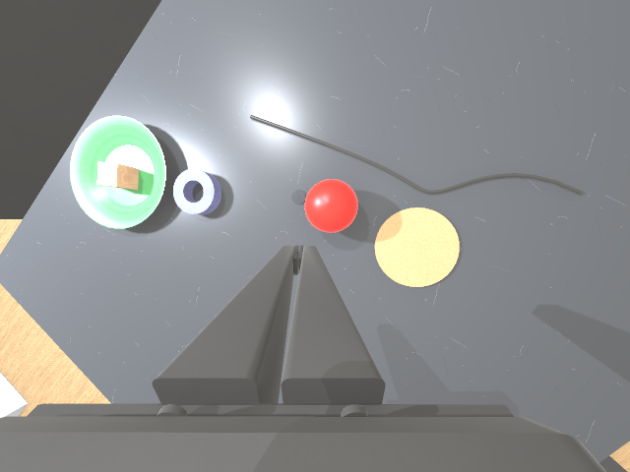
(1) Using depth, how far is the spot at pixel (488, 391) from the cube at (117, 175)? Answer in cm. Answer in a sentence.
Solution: It comes to 58.5 centimeters.
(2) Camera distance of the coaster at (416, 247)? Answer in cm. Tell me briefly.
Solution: About 29.0 centimeters from the camera.
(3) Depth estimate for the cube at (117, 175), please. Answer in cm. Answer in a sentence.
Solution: The depth is 31.4 centimeters.
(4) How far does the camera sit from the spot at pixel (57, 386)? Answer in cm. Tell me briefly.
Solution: Maybe 151.0 centimeters.
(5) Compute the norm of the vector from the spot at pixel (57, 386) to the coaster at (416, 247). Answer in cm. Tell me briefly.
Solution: 246.7 centimeters or so.
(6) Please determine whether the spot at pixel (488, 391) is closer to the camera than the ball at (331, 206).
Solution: no
